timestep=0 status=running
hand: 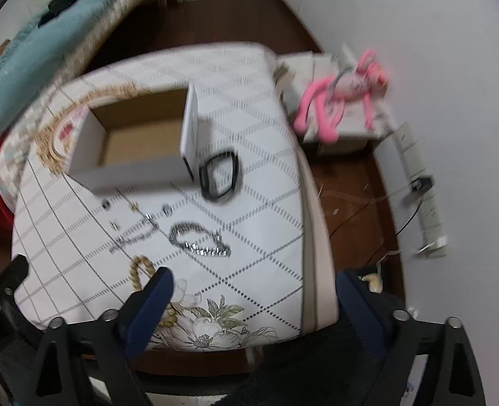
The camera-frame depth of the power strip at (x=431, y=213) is 48.1 centimeters.
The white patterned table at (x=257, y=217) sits 27.9 centimeters from the camera.
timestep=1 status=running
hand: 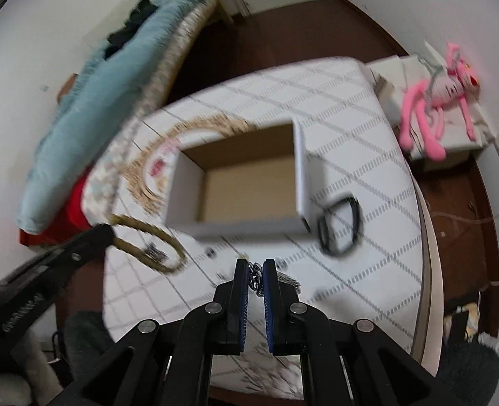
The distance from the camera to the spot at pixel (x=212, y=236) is 31.0 centimeters.
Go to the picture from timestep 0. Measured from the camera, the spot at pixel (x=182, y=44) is 104.3 centimeters away.
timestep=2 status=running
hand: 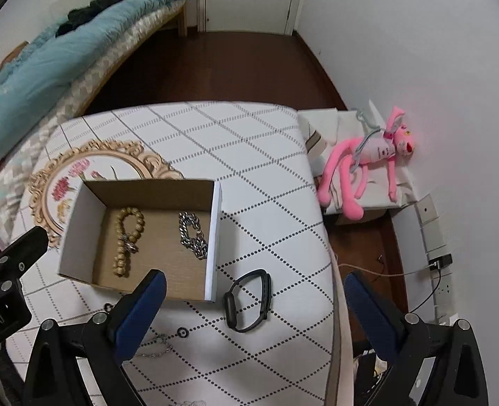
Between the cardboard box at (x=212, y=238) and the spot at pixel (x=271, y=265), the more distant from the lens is the spot at pixel (x=271, y=265).
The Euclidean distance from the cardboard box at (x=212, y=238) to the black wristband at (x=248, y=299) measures 9.6 centimeters.
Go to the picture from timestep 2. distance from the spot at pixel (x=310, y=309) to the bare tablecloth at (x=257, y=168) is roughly 20.8 centimeters
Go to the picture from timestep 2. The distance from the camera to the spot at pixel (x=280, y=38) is 164.8 centimeters.
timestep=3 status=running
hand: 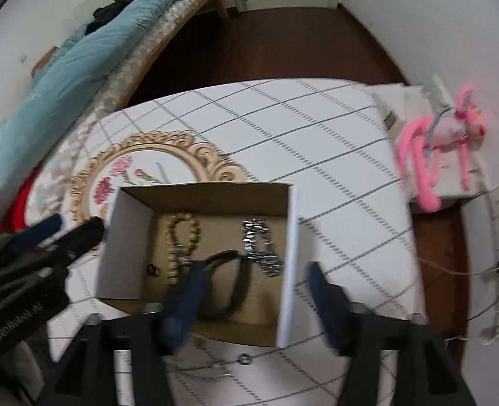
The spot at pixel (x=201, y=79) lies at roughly 105.1 centimeters from the camera.
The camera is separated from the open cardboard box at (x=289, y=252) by 14.1 centimeters.
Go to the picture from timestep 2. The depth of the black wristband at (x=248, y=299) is 23.2 centimeters.
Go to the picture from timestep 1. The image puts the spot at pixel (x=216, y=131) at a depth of 38.4 centimeters.
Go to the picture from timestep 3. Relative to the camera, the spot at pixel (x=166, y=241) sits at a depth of 23.8 centimeters.
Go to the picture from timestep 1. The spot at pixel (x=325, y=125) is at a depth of 30.1 centimeters.
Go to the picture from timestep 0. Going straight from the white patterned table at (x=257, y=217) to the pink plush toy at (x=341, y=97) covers 64.8 centimeters.
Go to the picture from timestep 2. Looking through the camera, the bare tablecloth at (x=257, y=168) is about 31.8 centimeters away.
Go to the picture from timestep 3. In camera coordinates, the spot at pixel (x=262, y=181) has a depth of 24.5 centimeters.
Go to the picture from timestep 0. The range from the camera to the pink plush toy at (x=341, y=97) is 67.1 centimeters.
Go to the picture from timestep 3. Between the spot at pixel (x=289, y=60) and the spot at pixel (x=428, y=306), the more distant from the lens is the spot at pixel (x=289, y=60).
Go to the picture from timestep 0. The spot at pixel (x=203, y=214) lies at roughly 27.7 centimeters from the camera.
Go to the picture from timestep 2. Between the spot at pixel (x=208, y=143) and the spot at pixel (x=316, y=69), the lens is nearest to the spot at pixel (x=208, y=143).
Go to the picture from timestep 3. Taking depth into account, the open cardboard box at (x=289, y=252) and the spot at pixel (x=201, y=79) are 119.9 centimeters apart.
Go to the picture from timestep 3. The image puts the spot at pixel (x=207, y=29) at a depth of 137.3 centimeters.
